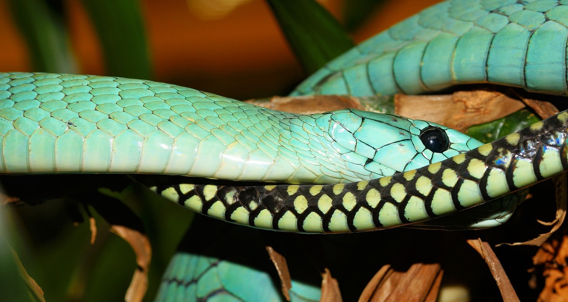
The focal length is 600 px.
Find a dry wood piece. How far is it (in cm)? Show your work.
Pixel: (458, 107)
Opposite edges: (395, 109), (523, 106)
Apparent size = sqrt((523 - 395)**2 + (109 - 106)**2) = 128 px
Actual size ~ 3.4 cm
Depth = focal length * actual size / apparent size = 600 * 3.4 / 128 = 15.9 cm
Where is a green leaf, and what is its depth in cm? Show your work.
Pixel: (502, 125)
Opposite edges: (468, 135), (537, 117)
Apparent size = sqrt((537 - 468)**2 + (135 - 117)**2) = 71 px
Actual size ~ 1.8 cm
Depth = focal length * actual size / apparent size = 600 * 1.8 / 71 = 15.2 cm
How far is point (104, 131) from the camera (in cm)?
12.4
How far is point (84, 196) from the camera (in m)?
0.145
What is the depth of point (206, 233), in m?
0.161
